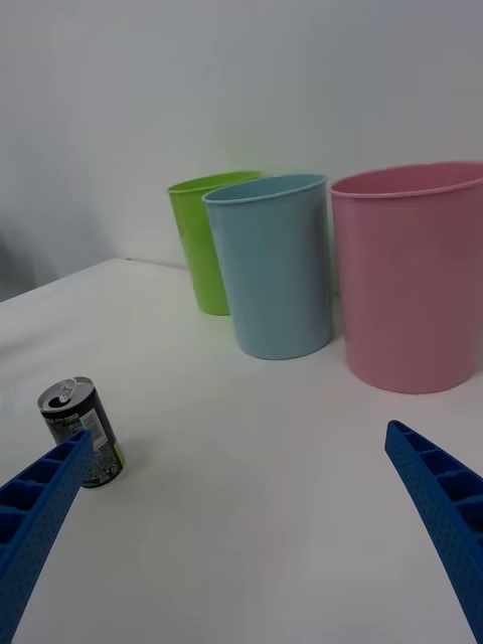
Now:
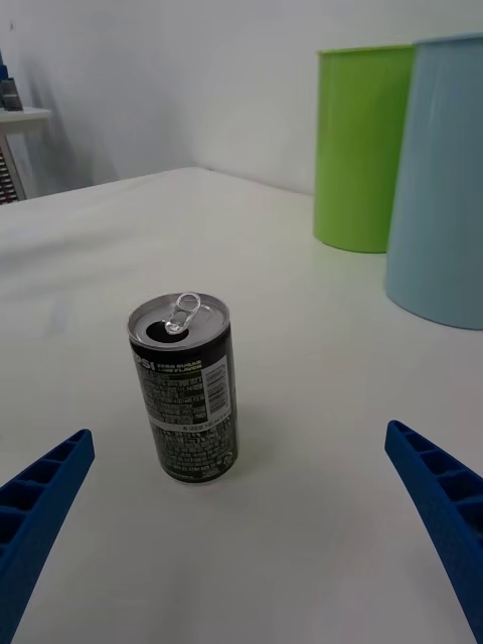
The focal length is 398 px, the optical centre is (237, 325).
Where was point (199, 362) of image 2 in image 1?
[76, 414]
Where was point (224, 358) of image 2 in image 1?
[93, 409]
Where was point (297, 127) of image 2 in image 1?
hidden
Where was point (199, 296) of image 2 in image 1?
[76, 379]
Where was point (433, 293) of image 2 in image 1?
[257, 341]
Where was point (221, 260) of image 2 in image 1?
[129, 339]
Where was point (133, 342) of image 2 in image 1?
[41, 411]
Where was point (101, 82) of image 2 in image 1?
[29, 198]
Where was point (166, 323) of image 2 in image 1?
[60, 397]
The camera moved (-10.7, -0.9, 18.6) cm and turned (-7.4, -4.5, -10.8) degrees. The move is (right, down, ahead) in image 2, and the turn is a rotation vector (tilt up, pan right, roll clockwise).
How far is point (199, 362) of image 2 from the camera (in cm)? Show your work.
Same point in image 1: (76, 414)
Lens distortion: small
With the camera's turn undone = (76, 414) rotated by (7.4, 4.5, 10.8) degrees = (105, 333)
Disparity in x = 105 - 199 = -94 px
Pixels from centre = 105 - 237 = -132 px
Depth = (focal length * move right - pixels from centre * move ahead) / disparity = (398 * (-10.7) - (-132) * 18.6) / (-94) = (-4258.6 - (-2455.2)) / (-94) = -1803.4 / (-94) = 19.2 cm
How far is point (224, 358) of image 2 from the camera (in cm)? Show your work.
Same point in image 1: (93, 409)
Lens distortion: small
With the camera's turn undone = (93, 409) rotated by (7.4, 4.5, 10.8) degrees = (121, 331)
Disparity in x = 121 - 224 = -103 px
Pixels from centre = 121 - 237 = -116 px
Depth = (focal length * move right - pixels from centre * move ahead) / disparity = (398 * (-10.7) - (-116) * 18.6) / (-103) = (-4258.6 - (-2157.6)) / (-103) = -2101 / (-103) = 20.4 cm
